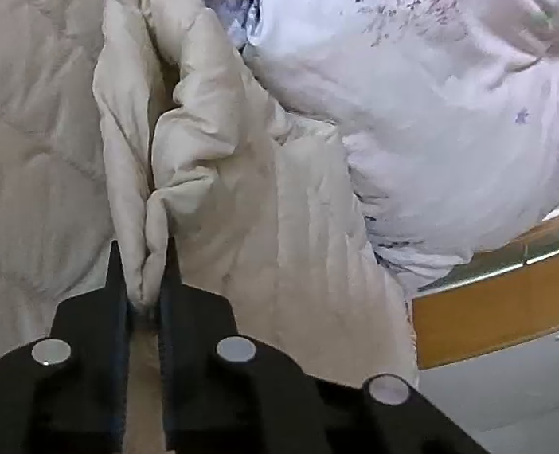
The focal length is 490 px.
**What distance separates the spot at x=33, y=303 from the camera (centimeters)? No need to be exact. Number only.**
12

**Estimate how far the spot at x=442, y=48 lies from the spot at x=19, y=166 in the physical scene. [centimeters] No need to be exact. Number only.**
32

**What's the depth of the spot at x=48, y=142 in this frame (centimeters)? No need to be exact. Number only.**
13

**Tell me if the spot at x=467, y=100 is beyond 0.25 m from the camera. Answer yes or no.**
yes

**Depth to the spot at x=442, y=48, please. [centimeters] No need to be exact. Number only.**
34

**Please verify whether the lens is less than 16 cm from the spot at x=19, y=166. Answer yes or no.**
yes

